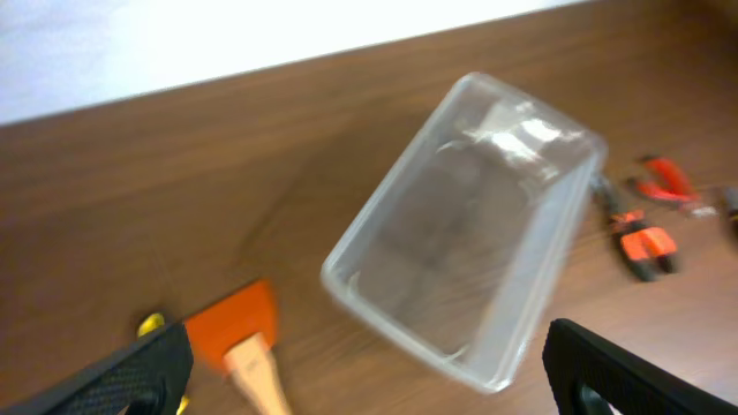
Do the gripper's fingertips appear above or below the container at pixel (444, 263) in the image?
In the image, the gripper's fingertips are below the container at pixel (444, 263).
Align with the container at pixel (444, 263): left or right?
Horizontally, the container at pixel (444, 263) is offset from the gripper to the right.
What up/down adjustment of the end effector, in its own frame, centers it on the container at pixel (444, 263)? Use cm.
The TCP, moving up or down in gripper coordinates to center on the container at pixel (444, 263), needs to go 18.4 cm down.
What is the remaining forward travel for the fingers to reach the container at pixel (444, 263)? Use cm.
The gripper's remaining advance to be level with the container at pixel (444, 263) is 30.5 cm.
